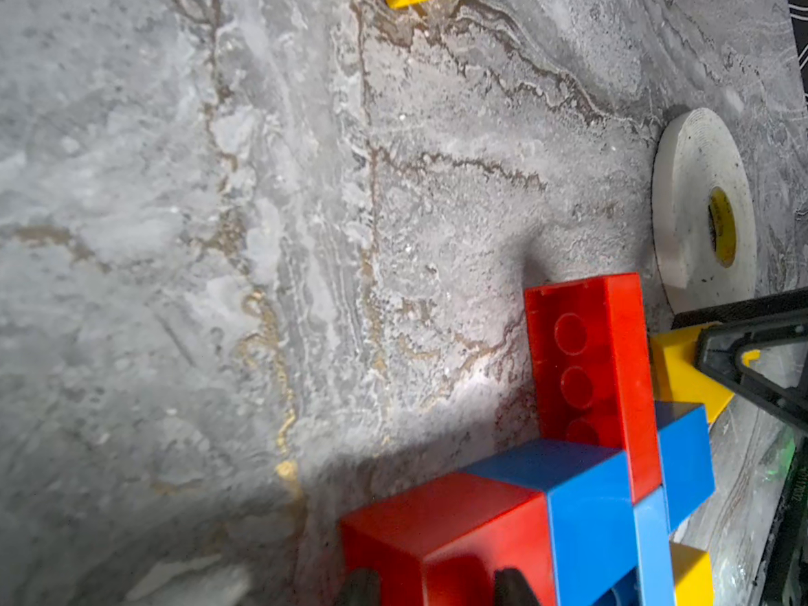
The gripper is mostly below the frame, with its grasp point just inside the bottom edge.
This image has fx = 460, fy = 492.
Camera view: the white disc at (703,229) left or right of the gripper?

Right

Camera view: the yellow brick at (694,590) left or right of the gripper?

Right

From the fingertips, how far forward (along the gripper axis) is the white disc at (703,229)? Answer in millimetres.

172 millimetres

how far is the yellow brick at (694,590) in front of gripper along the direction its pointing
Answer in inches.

1.8 inches

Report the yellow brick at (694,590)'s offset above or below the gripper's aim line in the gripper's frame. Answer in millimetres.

Down: 59 millimetres

